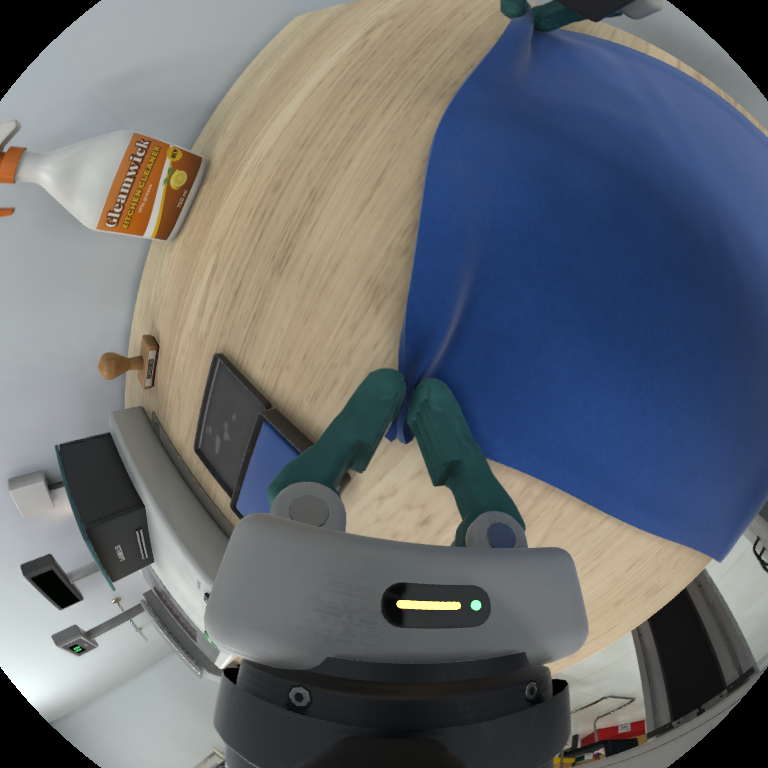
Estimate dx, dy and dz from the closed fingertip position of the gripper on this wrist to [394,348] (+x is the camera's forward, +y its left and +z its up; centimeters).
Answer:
(2.4, 0.4, 2.2)

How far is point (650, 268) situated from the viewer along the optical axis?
8.5 cm

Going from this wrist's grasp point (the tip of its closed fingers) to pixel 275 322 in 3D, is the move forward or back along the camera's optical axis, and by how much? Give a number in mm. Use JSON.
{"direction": "forward", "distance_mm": 55}

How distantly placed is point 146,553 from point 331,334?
0.396 meters

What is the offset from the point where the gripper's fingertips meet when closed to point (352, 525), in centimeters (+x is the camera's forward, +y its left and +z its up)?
(5.0, 3.0, -8.9)

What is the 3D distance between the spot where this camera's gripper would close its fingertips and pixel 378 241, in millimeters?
85

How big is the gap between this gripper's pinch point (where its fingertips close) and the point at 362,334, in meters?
0.048

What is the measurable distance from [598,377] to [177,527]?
35.0 centimetres

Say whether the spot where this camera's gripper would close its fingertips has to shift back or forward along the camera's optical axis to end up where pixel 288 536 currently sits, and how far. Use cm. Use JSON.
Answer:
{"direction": "back", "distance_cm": 8.1}

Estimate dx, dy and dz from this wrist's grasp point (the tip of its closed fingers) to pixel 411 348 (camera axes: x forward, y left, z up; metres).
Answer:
(-0.005, -0.002, 0.019)

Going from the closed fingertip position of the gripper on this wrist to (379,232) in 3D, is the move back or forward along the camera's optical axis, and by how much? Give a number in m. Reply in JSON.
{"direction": "forward", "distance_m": 0.019}

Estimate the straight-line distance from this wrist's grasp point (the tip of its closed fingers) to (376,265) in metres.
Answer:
0.073

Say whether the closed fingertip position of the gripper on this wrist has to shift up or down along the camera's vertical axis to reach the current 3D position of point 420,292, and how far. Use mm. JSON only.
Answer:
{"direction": "up", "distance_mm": 41}

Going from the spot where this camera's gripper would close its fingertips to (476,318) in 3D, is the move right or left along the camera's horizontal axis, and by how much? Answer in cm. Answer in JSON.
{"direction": "right", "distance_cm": 3.2}

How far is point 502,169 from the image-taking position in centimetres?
10.5

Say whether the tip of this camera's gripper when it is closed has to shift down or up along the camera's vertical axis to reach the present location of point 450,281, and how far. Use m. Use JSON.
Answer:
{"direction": "up", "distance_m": 0.046}

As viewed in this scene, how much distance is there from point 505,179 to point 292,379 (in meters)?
0.167

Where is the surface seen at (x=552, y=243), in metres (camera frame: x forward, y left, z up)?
(0.105, -0.077, 0.064)

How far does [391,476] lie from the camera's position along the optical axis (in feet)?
0.513

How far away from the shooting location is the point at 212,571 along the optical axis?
19.4cm
